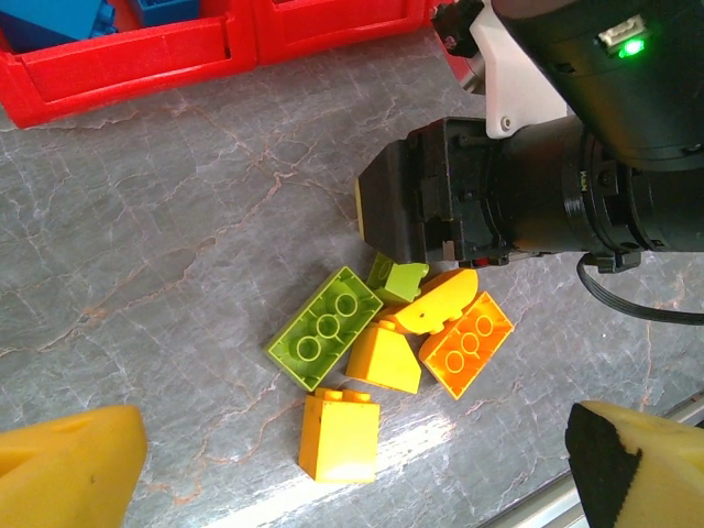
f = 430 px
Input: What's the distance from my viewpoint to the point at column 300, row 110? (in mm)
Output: 274
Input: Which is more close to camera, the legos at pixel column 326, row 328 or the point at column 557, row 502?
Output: legos at pixel column 326, row 328
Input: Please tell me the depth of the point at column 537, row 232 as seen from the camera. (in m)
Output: 0.17
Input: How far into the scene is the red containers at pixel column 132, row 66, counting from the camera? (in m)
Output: 0.20
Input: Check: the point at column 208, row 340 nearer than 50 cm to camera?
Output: Yes
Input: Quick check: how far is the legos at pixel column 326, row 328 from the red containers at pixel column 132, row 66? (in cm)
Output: 16
